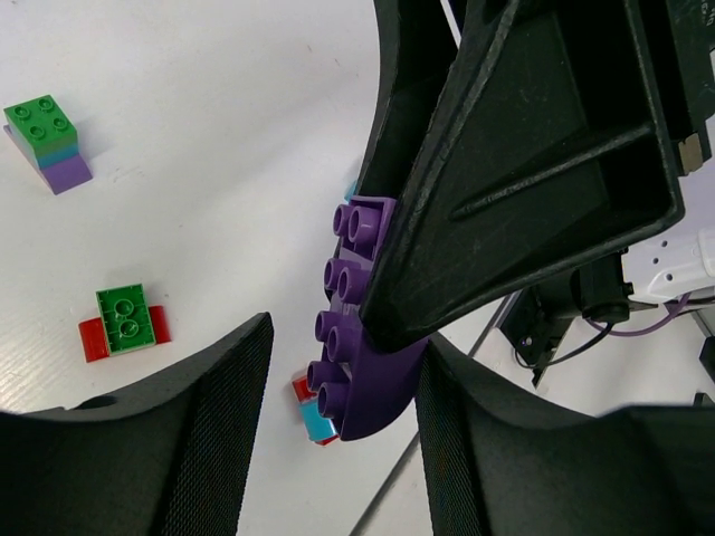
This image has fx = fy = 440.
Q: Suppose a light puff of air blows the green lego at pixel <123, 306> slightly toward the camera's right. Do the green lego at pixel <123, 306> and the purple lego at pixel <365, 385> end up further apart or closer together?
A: closer together
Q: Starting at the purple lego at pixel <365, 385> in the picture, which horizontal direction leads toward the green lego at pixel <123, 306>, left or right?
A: left
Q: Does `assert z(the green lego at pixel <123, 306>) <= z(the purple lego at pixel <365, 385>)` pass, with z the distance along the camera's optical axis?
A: no
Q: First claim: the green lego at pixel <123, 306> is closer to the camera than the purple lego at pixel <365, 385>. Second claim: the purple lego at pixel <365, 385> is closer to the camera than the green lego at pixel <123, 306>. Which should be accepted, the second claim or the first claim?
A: the second claim
